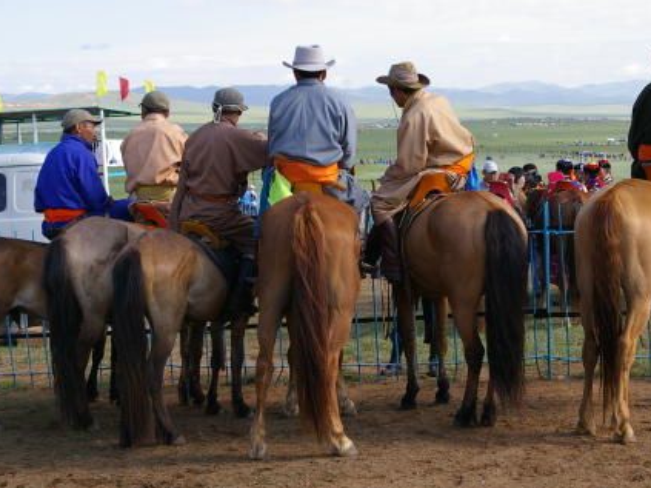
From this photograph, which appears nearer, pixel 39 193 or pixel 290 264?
pixel 290 264

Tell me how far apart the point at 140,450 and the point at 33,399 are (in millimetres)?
2513

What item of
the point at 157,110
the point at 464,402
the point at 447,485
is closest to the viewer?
the point at 447,485

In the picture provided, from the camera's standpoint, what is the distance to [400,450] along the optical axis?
308 inches

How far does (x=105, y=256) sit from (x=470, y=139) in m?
2.89

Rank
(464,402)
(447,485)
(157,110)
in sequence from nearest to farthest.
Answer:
(447,485), (464,402), (157,110)

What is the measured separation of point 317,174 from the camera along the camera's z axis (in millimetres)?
8256

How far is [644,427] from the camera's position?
8167 millimetres

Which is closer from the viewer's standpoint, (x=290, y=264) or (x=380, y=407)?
(x=290, y=264)

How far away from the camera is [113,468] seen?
766 cm

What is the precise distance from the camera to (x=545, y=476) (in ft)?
23.1

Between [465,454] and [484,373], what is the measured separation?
9.44 ft

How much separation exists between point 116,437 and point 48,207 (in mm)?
2141

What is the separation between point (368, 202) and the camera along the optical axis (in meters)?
8.69

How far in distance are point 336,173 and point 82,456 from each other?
8.65ft

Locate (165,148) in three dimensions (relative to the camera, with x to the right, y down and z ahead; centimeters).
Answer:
(-133, -79, 975)

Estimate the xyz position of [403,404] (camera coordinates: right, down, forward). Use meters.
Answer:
(0.61, 1.25, 9.15)

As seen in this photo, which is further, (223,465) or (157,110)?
(157,110)

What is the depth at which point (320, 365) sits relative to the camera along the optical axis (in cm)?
742

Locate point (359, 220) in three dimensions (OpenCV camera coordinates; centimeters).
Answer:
(23, -16, 801)

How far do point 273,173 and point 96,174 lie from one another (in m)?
1.91

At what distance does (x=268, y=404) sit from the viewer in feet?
31.7

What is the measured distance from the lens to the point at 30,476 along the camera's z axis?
24.9 ft
